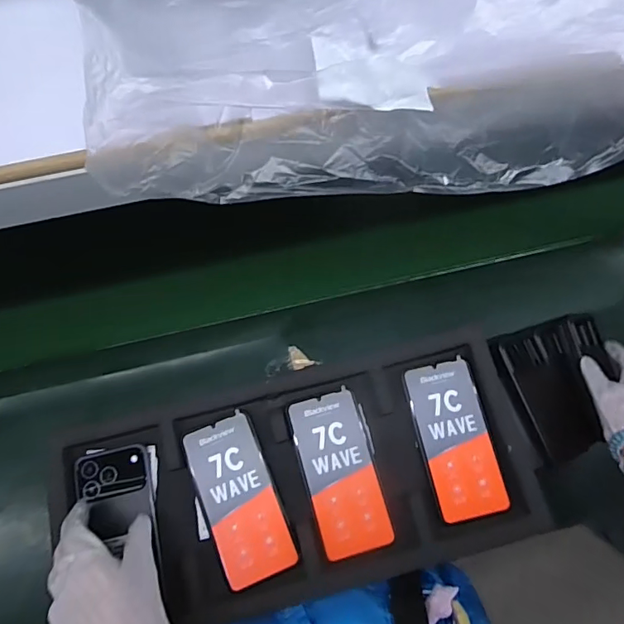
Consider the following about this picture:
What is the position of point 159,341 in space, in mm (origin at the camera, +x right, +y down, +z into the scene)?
(-248, 48, 800)

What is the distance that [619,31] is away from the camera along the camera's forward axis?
11.50 inches

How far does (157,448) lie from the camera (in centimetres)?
53.0

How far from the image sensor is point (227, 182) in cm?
35.3

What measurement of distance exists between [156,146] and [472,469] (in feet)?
1.416

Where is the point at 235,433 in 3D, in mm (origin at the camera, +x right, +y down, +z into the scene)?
(-82, 129, 525)

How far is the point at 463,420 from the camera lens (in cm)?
53.0

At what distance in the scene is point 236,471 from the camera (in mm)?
513

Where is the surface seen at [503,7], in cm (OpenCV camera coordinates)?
(11.4, -18.2, 29.4)

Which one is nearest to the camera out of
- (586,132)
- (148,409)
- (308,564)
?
(586,132)

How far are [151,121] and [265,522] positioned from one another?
1.258 ft

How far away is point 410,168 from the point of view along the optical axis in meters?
0.344

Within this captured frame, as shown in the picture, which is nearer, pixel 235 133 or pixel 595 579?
pixel 235 133

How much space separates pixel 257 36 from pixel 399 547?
47.6cm

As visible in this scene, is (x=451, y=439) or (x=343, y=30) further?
(x=451, y=439)

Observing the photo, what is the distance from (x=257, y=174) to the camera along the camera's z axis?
352 mm

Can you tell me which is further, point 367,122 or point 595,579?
point 595,579

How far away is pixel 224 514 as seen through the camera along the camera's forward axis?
500 millimetres

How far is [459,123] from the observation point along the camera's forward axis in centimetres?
36.6

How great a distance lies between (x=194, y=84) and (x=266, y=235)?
23.48 inches

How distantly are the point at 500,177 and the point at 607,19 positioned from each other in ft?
0.344

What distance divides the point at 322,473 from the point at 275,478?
1.94 inches

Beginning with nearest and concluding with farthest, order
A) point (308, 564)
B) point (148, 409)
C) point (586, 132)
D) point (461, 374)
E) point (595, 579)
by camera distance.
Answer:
point (586, 132) → point (308, 564) → point (461, 374) → point (148, 409) → point (595, 579)
